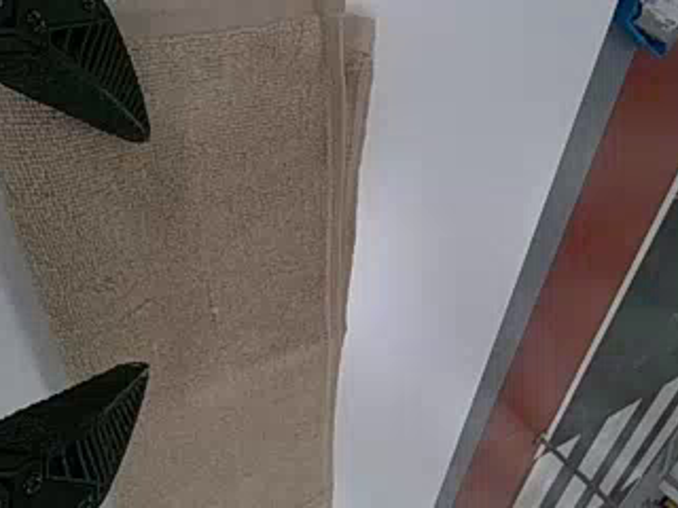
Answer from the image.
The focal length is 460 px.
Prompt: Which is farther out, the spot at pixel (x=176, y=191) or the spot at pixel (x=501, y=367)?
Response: spot at pixel (x=501, y=367)

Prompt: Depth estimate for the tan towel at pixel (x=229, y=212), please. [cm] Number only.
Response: 24.3

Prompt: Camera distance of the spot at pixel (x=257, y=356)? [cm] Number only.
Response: 30.2

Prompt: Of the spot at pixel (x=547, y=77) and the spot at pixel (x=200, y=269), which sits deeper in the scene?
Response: spot at pixel (x=547, y=77)

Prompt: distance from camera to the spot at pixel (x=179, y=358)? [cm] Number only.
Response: 27.0

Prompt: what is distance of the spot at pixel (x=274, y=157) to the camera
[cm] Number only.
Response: 24.2

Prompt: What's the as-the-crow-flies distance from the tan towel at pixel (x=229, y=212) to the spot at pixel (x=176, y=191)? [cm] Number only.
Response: 3.1

